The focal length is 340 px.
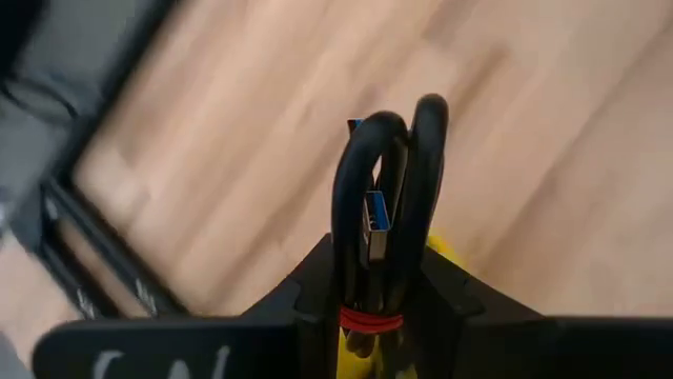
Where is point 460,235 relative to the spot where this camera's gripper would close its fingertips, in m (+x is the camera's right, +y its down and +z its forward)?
(0.079, 0.013, 0.142)

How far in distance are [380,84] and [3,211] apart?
42.2cm

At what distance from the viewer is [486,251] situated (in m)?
0.245

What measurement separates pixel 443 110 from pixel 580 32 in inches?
9.99

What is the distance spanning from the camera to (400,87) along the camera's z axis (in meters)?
0.279

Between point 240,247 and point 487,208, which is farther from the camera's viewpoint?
point 240,247

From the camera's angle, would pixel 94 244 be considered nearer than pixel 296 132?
No

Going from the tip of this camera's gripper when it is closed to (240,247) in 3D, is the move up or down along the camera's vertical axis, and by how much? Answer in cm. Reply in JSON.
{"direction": "down", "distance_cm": 3.0}

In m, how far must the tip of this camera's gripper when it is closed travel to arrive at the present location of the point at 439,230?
0.161

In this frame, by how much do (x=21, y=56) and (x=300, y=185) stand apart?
15.54 inches

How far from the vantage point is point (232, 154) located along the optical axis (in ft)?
1.044

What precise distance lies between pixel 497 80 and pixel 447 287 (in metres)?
0.237

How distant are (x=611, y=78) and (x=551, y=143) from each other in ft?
0.196

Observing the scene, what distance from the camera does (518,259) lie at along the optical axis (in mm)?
238

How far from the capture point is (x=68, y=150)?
1.188ft

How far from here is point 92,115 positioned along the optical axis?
0.355 metres

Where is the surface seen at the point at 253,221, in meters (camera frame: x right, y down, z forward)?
(-0.076, 0.026, 0.302)

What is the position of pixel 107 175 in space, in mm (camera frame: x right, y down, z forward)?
(-248, -18, 361)

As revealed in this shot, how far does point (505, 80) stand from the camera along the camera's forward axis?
256 millimetres

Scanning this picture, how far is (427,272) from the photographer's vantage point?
3.06 inches

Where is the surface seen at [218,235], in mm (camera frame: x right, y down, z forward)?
(-111, 39, 311)

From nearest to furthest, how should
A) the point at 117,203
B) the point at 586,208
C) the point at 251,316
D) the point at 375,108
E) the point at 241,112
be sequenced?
the point at 251,316, the point at 586,208, the point at 375,108, the point at 241,112, the point at 117,203

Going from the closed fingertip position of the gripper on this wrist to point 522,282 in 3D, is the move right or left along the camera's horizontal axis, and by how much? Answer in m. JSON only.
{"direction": "right", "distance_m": 0.117}

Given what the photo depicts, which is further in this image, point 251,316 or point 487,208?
point 487,208

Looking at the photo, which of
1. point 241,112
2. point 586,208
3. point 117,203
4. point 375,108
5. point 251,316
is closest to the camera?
point 251,316

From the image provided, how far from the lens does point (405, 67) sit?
0.919 ft

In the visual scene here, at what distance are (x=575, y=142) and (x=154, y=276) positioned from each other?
37.4 cm
